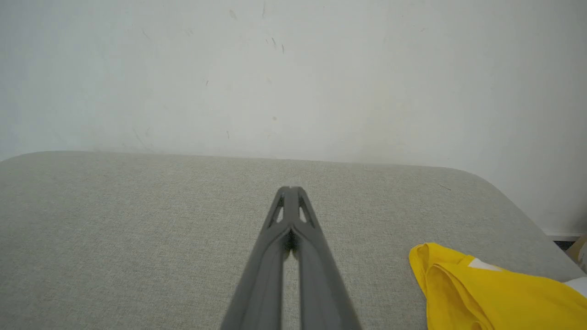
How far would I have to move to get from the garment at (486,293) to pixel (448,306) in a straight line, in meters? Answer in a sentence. The actual distance between the garment at (486,293) and pixel (448,306) is close to 0.033 m.
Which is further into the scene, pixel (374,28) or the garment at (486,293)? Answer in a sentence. Between pixel (374,28) and the garment at (486,293), the more distant from the lens is pixel (374,28).
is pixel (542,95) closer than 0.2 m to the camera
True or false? False.
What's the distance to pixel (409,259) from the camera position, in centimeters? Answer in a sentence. The estimated depth of pixel (409,259) from the camera is 25.0 cm.
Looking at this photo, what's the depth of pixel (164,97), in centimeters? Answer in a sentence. The z-distance from the camera to pixel (164,97) is 56.9 cm.
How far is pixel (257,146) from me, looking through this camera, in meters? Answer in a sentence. The distance between the lens and pixel (257,146) is 0.617 m.
